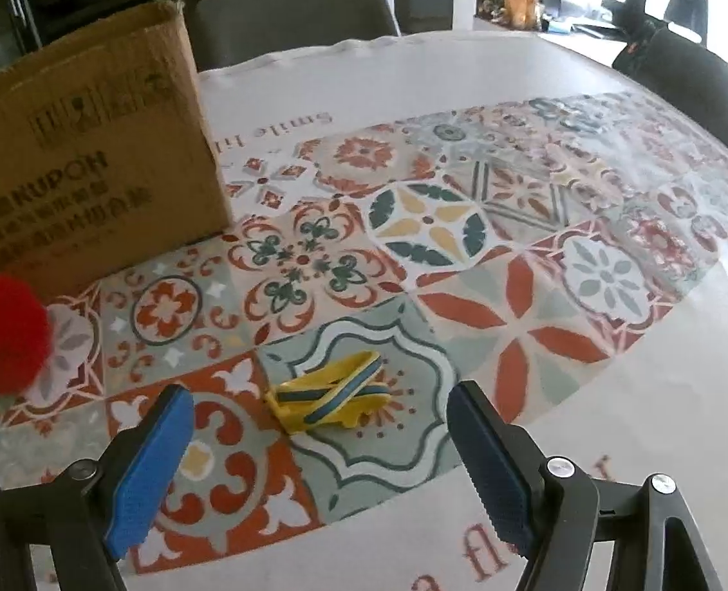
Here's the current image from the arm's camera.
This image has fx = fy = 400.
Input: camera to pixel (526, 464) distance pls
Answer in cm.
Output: 7.7
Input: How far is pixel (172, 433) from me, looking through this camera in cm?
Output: 9.5
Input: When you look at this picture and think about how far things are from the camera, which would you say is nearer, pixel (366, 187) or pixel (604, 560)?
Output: pixel (604, 560)
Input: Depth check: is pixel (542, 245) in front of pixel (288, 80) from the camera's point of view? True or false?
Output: True
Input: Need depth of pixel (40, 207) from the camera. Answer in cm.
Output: 17.3
